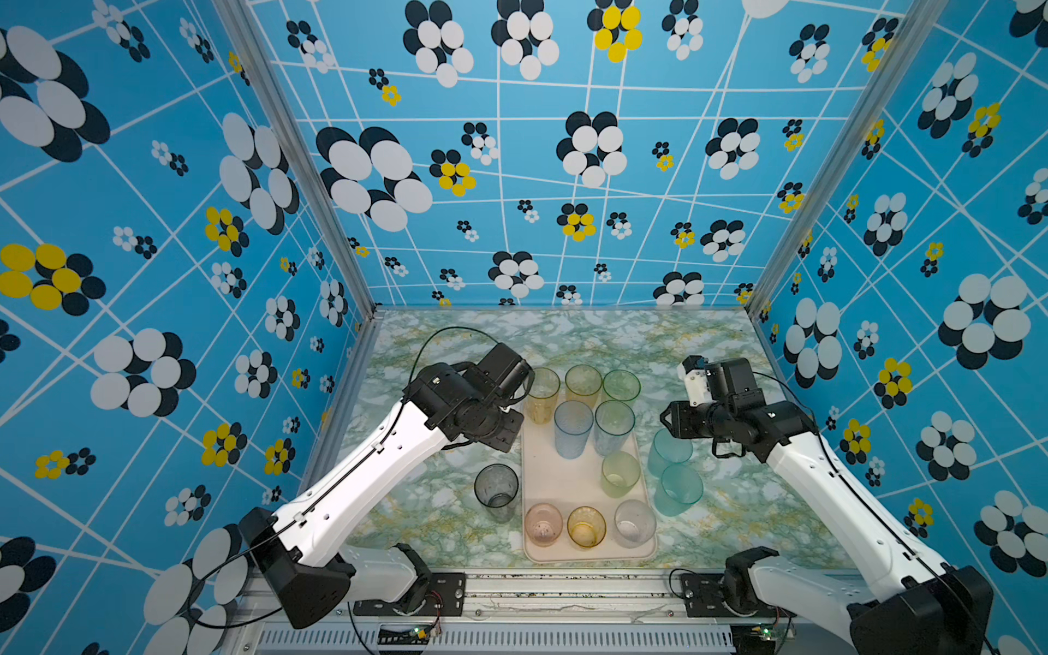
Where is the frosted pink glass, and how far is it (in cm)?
(543, 522), 82.8 cm
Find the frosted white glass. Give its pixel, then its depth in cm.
(634, 525), 82.5 cm
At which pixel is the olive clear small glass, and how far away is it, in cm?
(587, 528), 82.5 cm
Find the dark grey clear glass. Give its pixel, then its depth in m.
(498, 494), 0.867 m
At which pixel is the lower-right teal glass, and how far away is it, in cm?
(683, 488), 81.5 cm
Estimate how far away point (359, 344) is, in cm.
120.8
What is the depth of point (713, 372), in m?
0.630
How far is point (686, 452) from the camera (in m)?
0.817
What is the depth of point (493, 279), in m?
1.198
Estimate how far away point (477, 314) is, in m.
1.219
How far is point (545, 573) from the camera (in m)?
0.785
